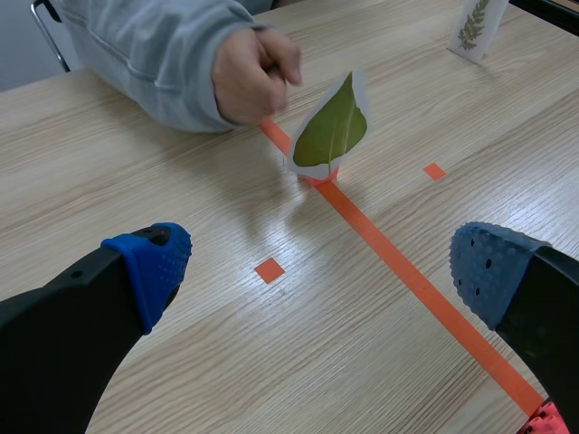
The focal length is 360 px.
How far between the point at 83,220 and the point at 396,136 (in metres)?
0.349

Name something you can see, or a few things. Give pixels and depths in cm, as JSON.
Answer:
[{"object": "broad leaf card", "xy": [333, 126], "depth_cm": 30.3}, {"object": "fern leaf", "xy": [474, 26], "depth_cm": 48.2}]

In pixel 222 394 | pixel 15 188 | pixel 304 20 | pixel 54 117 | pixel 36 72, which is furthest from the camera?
pixel 36 72

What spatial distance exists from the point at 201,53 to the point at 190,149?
0.112 metres

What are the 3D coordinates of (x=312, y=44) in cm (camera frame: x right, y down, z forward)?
(2.9, -26.2, 51.5)

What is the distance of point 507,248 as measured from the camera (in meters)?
0.088

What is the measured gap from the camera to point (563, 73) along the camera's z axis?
499mm

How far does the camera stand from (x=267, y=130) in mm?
416

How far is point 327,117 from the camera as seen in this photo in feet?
0.969

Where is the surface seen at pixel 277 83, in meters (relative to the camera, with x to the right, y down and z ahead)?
(-0.013, -0.120, 0.302)

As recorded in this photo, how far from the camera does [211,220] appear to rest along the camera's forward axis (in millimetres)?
347

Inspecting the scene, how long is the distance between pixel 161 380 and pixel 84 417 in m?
0.213

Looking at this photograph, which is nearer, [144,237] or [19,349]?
[19,349]

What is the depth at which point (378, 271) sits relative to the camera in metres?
0.324

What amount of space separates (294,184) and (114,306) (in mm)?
299

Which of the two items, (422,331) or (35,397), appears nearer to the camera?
(35,397)

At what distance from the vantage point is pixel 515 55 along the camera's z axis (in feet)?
1.707

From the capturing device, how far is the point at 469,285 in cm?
10.5
